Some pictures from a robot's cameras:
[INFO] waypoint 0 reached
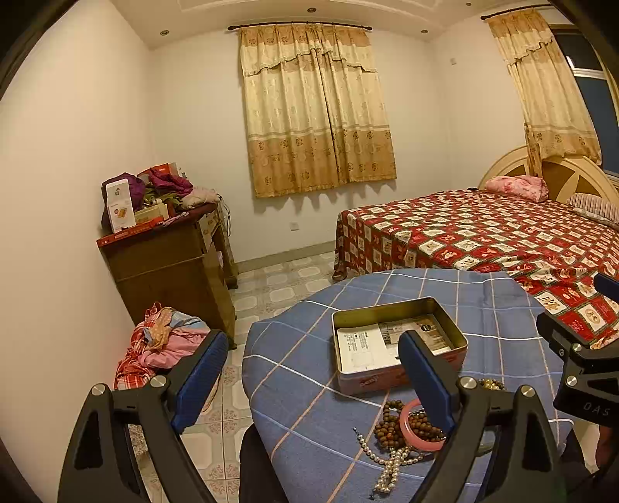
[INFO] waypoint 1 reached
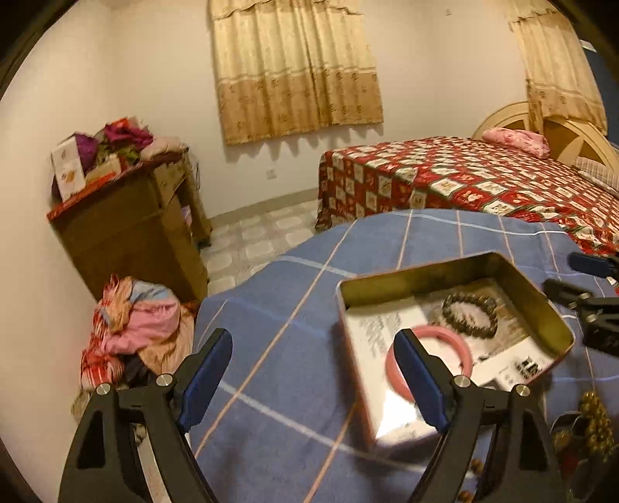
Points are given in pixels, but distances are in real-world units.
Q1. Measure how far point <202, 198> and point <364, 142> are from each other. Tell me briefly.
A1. Around 1.68 meters.

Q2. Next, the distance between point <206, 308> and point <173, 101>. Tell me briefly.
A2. 2.06 meters

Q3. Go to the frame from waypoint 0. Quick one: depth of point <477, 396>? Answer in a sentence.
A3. It's 0.06 meters away.

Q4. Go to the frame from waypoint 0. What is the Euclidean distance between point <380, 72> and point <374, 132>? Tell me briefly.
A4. About 0.84 meters.

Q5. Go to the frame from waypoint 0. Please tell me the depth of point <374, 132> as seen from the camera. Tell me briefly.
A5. Maybe 2.18 meters.

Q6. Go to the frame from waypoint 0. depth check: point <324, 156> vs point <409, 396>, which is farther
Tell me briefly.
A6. Looks like point <324, 156>.

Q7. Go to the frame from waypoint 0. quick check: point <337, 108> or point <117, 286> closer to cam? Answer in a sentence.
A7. Point <117, 286> is nearer.

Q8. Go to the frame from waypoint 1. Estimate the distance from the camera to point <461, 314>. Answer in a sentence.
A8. I'd estimate 0.21 meters.

